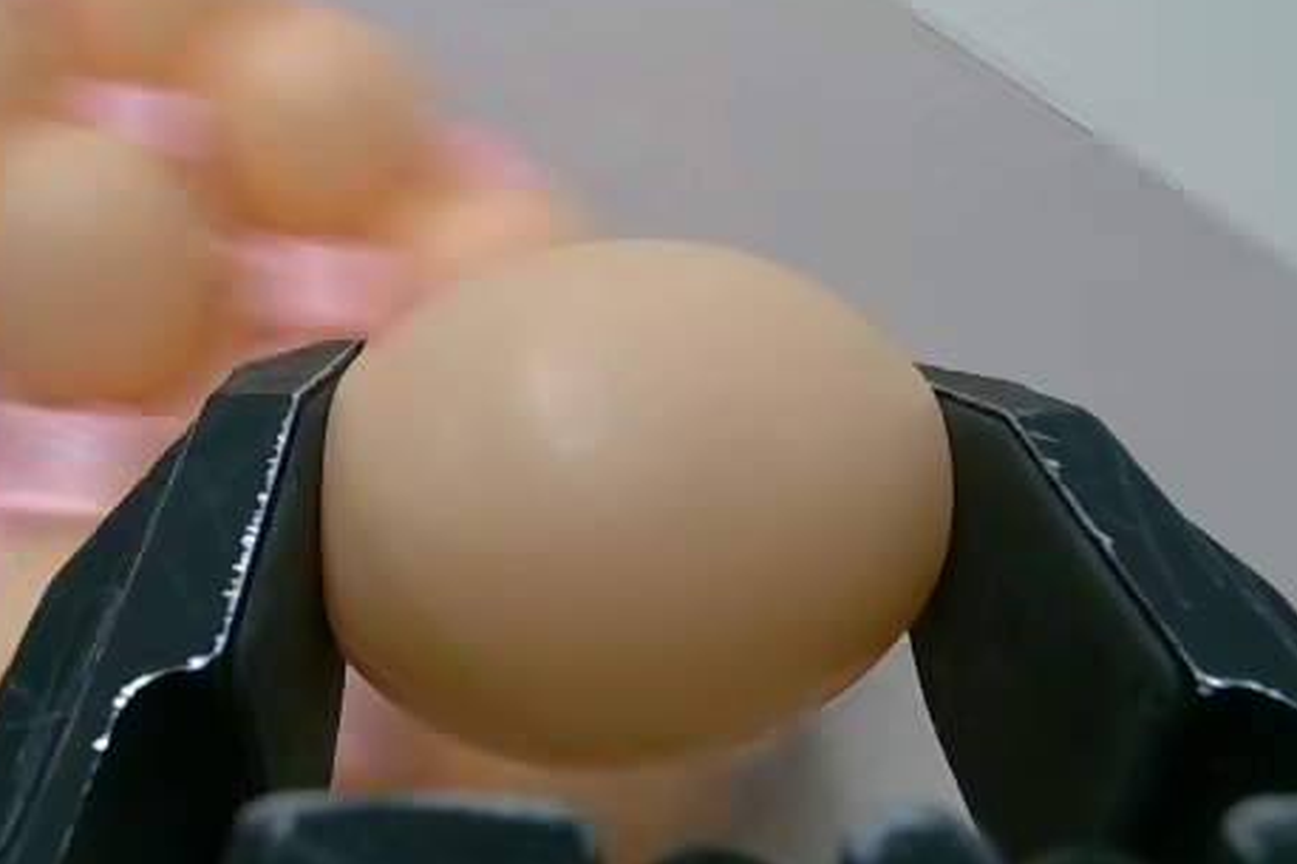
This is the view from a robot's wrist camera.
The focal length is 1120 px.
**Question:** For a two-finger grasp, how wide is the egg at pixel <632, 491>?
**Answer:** 0.044 m

